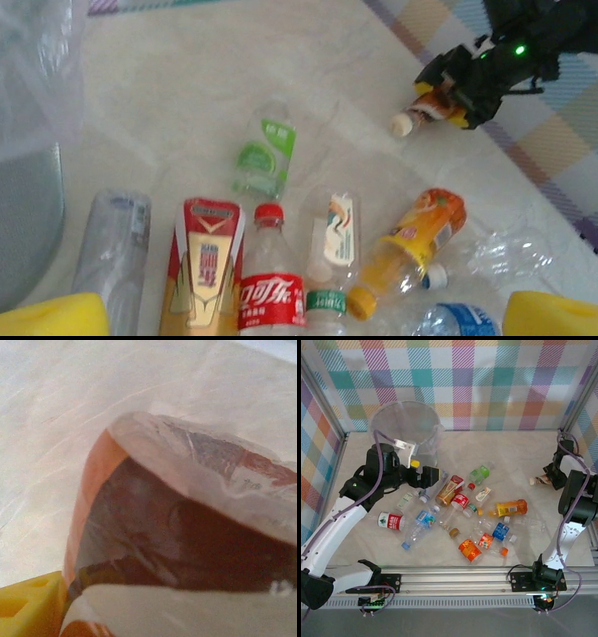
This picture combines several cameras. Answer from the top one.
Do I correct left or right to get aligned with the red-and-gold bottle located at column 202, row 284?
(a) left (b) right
a
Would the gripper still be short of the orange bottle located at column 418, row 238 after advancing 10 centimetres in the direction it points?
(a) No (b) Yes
b
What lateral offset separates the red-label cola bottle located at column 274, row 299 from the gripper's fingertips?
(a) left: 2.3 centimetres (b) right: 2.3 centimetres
a
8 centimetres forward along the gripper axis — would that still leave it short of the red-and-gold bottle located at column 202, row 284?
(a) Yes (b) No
a
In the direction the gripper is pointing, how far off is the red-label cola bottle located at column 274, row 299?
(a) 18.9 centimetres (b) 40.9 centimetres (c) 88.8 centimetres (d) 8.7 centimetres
a
